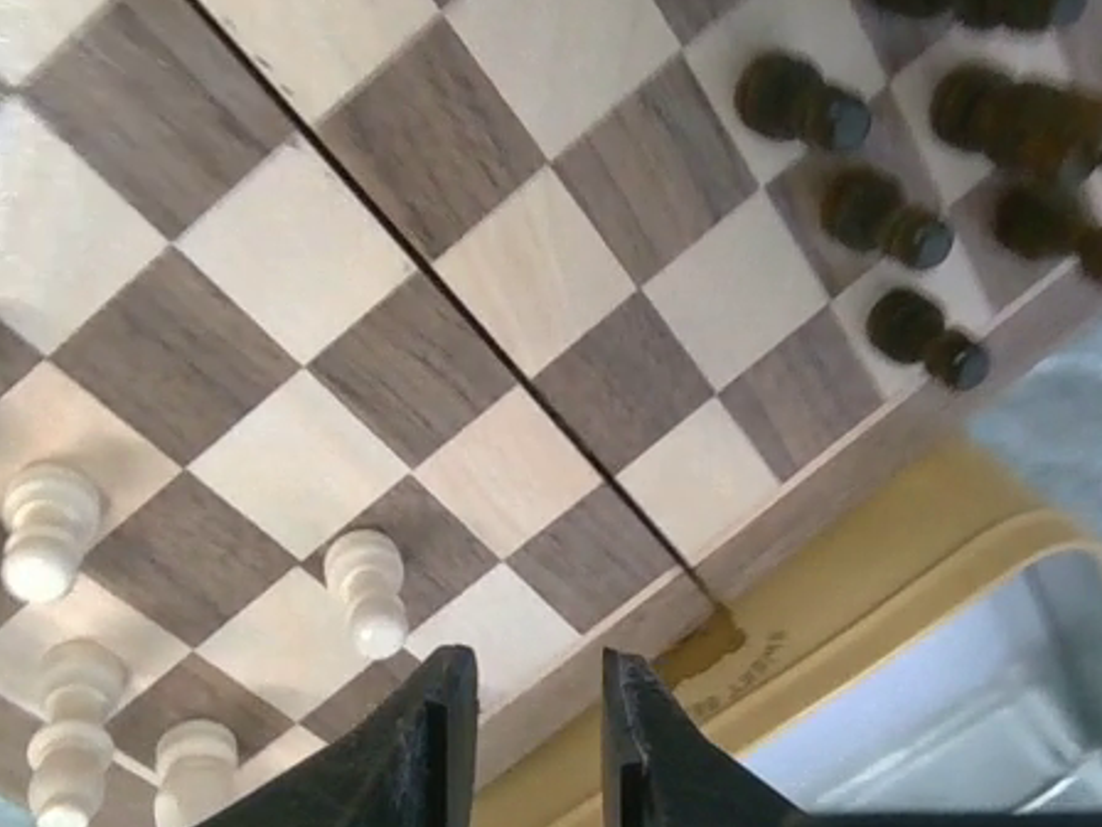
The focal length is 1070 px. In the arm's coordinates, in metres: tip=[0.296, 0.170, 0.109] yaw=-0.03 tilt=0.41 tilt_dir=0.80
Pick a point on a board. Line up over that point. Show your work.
Board: pixel (79, 203)
Spot straight below the gripper: (443, 435)
Error right in the image ≈ -0.056 m
Error up in the image ≈ 0.050 m
Image right, in the arm's axes = (cos(yaw), sin(yaw)) = (cos(-0.03), sin(-0.03)) = (1.000, -0.030)
Image up, in the arm's axes = (-sin(yaw), cos(yaw)) = (0.030, 1.000)
Move = error right × image right + error up × image up = -0.056 × (1.000, -0.030) + 0.050 × (0.030, 1.000) = (-0.054, 0.052) m
New position = tip + move = (0.296, 0.170) + (-0.054, 0.052) = (0.242, 0.222) m
Length of the move = √((-0.054)² + 0.052²) = 0.075 m
Already lined up (within 0.02 m)? 0.075 ≥ 0.02, so no
